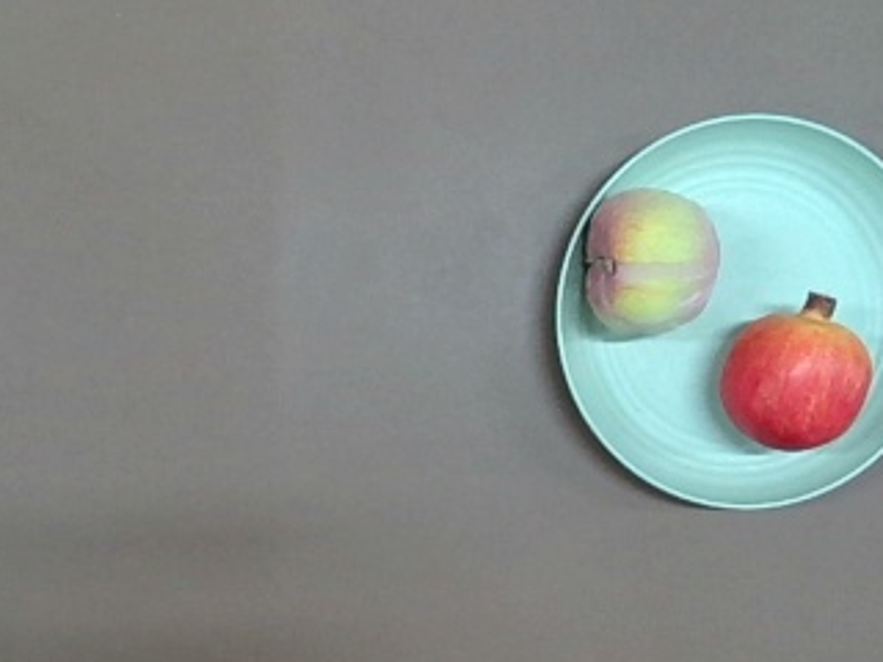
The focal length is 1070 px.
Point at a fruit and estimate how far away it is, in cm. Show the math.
Position in the image: (796, 384)
Edges: (727, 413), (863, 345)
Apparent span = √((863 − 727)² + (413 − 345)²) = 152 px
Physical span ≈ 8.0 cm
Depth = focal length × physical span ÷ apparent span = 1070 × 8.0 ÷ 152 = 56.3 cm
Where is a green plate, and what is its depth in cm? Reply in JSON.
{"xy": [812, 213], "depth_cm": 62.9}
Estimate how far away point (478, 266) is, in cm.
63.6
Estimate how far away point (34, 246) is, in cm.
63.6
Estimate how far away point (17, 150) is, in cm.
63.2
